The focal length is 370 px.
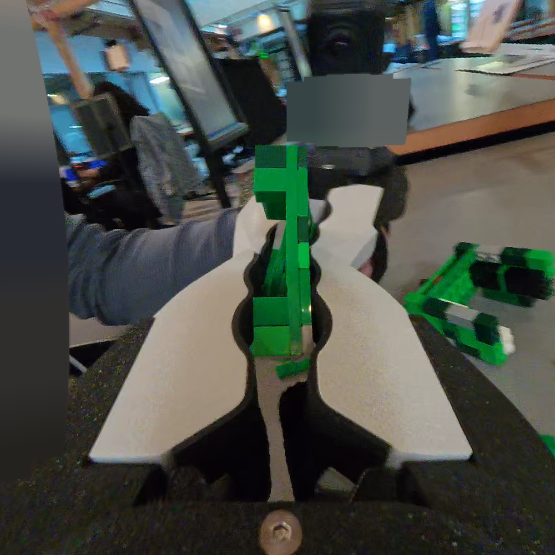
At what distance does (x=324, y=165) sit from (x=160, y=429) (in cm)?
18.4

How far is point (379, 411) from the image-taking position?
0.070m

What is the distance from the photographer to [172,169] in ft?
8.246

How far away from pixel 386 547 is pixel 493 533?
18 millimetres

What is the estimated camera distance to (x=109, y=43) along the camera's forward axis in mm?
4546

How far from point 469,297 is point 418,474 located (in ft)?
0.731

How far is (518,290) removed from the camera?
0.224 m

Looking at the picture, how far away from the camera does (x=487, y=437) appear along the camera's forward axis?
0.212 ft

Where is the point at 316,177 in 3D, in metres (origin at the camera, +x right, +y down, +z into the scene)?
(0.024, -0.059, 0.219)

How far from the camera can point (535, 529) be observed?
0.052 m

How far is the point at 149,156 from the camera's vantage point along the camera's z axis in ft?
7.723

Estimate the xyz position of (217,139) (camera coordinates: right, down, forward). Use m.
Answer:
(-0.098, -0.230, 0.618)

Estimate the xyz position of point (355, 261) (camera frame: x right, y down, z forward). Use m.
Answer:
(0.034, -0.007, 0.157)

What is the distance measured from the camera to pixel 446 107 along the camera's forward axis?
714 mm

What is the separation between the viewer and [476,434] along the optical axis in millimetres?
65
